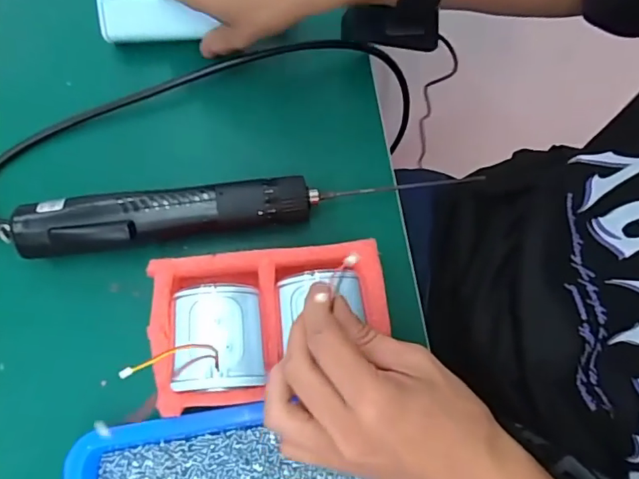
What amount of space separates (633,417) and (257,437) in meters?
0.229

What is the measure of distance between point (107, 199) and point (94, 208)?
10mm

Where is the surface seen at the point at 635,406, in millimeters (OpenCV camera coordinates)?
(187, 99, 311)

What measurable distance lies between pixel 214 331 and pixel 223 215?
3.48 inches

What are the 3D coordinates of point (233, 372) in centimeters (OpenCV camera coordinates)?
(-4.7, 7.3, 27.6)

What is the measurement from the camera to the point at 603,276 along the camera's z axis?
1.043 feet

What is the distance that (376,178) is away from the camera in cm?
39.7

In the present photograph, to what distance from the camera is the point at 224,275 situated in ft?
1.075

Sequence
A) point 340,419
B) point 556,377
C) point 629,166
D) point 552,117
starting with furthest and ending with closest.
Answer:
point 552,117 → point 556,377 → point 629,166 → point 340,419

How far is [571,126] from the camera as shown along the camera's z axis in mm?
750

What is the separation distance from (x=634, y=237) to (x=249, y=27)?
0.853ft

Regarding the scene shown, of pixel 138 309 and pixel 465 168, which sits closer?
pixel 138 309

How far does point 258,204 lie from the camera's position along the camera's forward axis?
339mm

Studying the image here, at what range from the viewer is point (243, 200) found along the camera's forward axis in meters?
0.338

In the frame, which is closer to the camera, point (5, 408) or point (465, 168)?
point (5, 408)

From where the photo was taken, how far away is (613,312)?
313 millimetres

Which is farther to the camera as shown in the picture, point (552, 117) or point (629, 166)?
point (552, 117)

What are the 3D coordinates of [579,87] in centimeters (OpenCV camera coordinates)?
(35.3, -20.7, 71.2)

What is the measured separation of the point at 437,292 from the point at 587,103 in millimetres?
431

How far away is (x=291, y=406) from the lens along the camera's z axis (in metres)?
0.245

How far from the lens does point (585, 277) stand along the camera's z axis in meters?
0.329

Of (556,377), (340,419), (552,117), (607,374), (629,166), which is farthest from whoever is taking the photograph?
(552,117)

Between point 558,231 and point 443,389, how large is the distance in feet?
0.632
